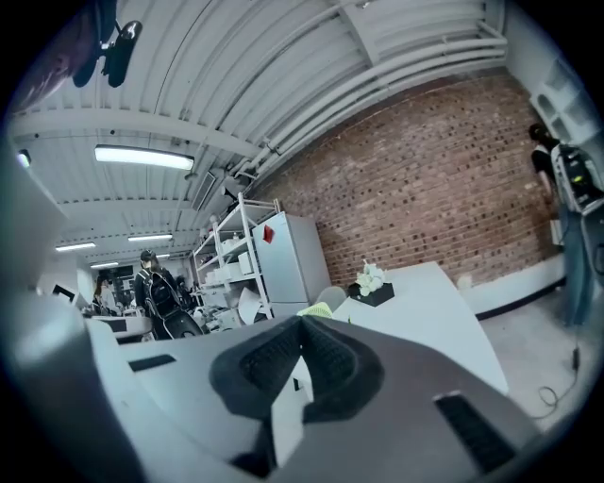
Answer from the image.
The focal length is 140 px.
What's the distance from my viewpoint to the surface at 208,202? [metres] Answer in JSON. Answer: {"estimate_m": 2.581}
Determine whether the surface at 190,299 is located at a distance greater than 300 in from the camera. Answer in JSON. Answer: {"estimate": false}
